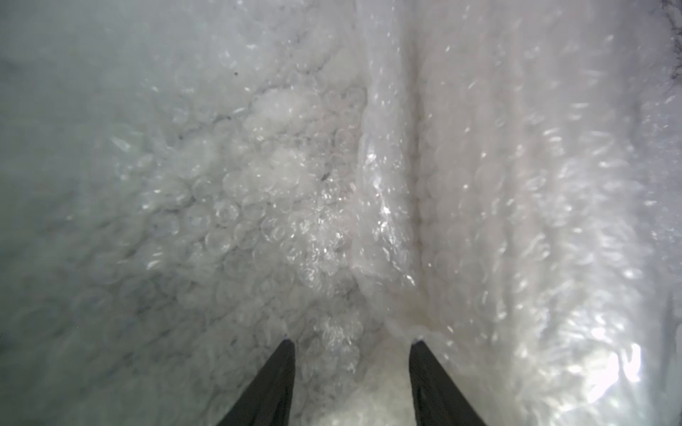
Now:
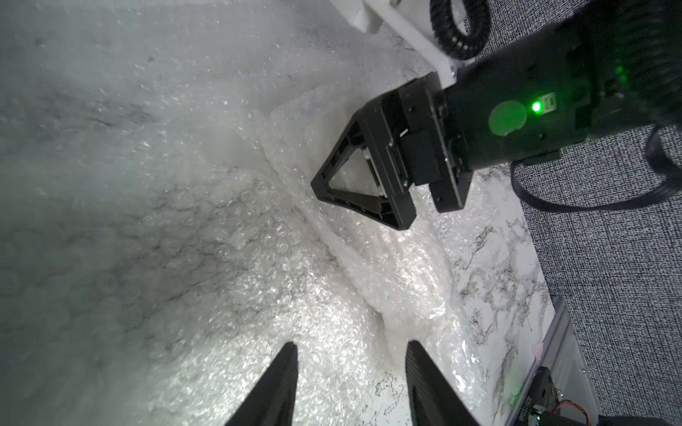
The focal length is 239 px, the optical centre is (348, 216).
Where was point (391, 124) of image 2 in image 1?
moved
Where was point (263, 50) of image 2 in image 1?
out of view
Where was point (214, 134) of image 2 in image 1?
[140, 79]
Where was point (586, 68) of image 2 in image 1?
moved
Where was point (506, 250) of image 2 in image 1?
out of view
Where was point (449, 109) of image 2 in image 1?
moved
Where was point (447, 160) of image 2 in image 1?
moved
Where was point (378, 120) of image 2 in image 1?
moved
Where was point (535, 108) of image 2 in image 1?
moved
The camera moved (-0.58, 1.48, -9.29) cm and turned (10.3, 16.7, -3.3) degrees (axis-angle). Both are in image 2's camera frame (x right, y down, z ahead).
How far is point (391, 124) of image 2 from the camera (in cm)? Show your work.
In image 1: it moved, so can't triangulate
Estimated depth ≈ 12.4 cm
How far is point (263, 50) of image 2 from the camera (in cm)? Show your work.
In image 1: out of view, so can't triangulate
Estimated depth ≈ 19.9 cm
